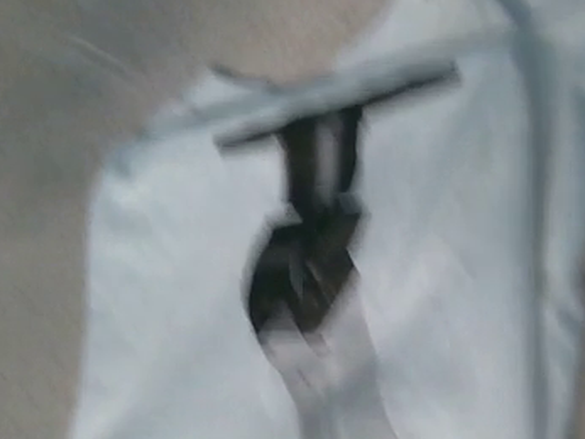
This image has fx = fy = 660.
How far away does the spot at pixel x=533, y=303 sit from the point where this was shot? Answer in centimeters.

21.8 centimeters

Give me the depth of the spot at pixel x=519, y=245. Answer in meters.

0.224 meters

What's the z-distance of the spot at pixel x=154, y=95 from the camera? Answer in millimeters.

405 millimeters

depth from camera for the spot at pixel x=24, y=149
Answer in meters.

0.497 meters

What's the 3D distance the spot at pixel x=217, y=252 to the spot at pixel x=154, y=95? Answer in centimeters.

14.2 centimeters

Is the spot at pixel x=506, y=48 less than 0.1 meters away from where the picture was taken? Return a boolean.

false

